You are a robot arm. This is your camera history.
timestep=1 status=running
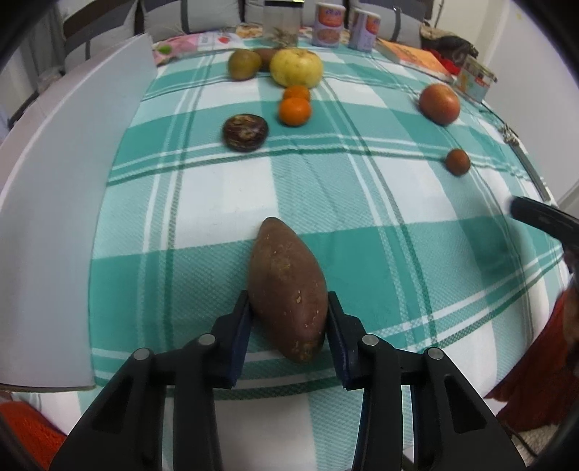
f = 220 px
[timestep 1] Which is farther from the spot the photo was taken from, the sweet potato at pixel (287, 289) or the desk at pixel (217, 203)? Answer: The desk
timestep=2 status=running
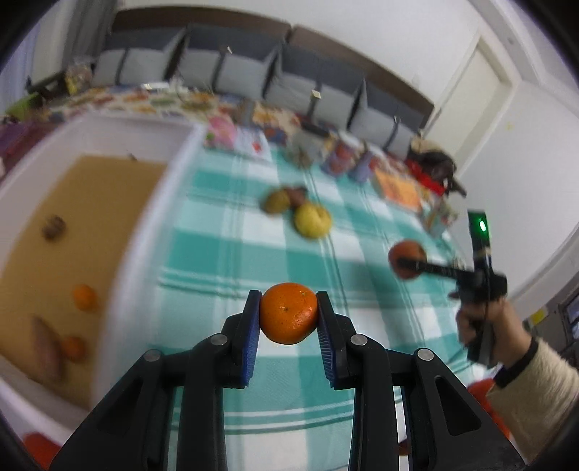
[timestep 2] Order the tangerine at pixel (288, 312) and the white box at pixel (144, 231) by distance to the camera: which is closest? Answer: The tangerine
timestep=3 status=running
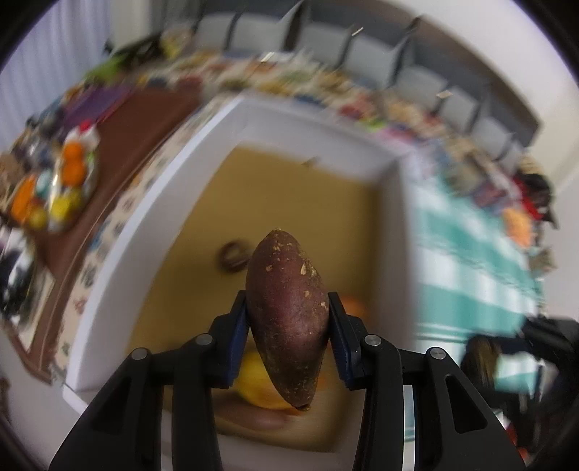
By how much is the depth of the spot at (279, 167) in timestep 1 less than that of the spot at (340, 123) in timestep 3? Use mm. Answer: 153 mm
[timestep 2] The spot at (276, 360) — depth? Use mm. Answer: 245 mm
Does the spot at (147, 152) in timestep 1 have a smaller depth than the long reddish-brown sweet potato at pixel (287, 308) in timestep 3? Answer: No
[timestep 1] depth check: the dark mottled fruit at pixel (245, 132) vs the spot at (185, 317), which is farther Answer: The dark mottled fruit at pixel (245, 132)
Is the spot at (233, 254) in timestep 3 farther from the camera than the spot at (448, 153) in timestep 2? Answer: No
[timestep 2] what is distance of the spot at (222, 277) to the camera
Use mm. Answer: 295 mm
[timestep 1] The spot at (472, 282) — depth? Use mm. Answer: 139 mm
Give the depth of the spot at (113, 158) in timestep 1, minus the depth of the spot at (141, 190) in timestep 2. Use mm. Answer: -149 mm
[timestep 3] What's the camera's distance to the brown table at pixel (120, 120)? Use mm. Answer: 513 mm
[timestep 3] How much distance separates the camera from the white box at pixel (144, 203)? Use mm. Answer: 200 mm
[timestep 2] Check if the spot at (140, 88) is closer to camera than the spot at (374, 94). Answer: Yes
